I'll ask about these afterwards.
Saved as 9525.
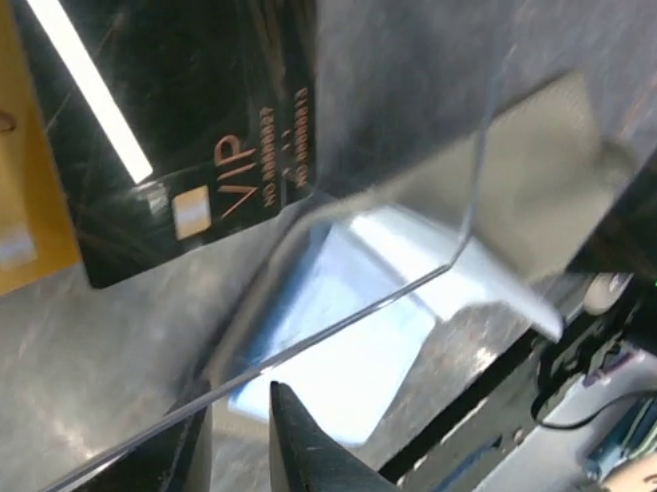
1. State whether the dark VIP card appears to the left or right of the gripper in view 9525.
left
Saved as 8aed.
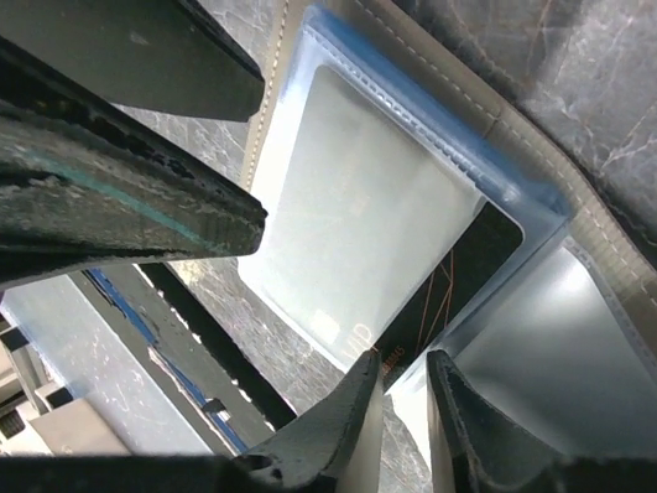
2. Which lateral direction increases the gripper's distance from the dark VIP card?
left
